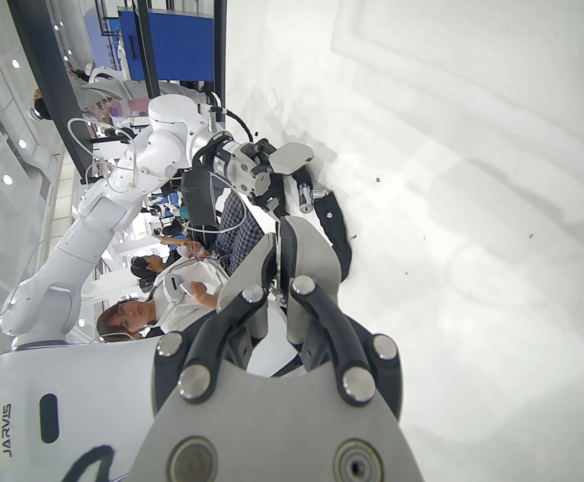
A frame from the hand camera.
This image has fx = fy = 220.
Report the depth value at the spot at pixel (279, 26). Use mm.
290

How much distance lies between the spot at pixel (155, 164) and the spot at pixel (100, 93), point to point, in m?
2.116

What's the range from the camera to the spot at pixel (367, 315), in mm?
307

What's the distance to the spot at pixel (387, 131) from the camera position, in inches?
8.3

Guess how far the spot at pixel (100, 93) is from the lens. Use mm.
1679

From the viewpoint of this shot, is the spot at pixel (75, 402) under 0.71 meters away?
Yes.

